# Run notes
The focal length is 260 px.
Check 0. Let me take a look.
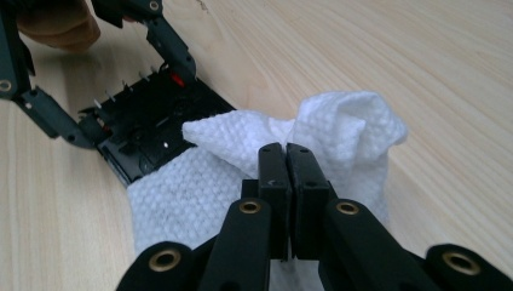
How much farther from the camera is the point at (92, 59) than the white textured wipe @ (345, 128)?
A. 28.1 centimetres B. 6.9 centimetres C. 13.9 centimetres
C
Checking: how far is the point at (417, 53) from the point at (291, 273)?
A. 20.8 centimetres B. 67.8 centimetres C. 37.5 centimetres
A
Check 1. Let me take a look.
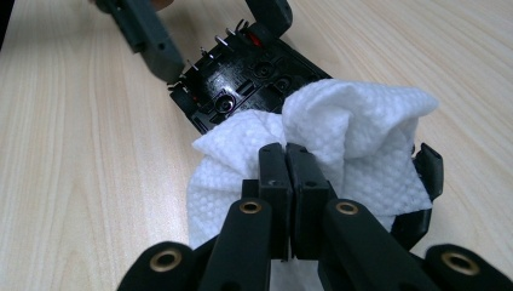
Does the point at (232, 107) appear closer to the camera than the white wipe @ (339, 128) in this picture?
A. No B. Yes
A
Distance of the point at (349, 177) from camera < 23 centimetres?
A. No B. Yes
B
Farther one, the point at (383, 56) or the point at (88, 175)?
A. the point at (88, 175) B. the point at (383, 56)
B
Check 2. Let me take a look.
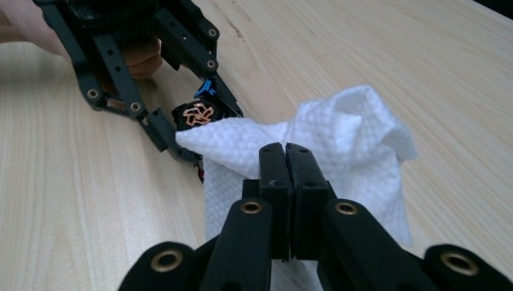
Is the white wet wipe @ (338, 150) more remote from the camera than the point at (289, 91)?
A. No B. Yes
A
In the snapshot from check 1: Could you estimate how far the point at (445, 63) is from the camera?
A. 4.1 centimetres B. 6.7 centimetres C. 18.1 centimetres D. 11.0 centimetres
C
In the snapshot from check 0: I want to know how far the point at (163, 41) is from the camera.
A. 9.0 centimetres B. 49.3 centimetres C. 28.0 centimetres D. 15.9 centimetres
D
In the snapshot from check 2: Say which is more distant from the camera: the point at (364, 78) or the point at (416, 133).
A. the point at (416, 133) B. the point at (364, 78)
B
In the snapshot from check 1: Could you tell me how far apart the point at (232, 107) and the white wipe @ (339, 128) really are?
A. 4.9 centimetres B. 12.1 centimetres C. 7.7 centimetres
C
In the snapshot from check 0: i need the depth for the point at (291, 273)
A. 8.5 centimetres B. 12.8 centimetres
A
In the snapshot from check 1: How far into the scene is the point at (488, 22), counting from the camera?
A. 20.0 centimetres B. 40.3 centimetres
A
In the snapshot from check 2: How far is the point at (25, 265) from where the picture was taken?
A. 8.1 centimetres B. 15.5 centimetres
B
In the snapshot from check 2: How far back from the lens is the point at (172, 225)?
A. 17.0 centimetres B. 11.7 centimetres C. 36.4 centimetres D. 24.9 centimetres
A
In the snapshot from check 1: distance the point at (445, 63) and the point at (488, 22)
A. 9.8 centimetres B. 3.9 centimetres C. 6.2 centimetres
C
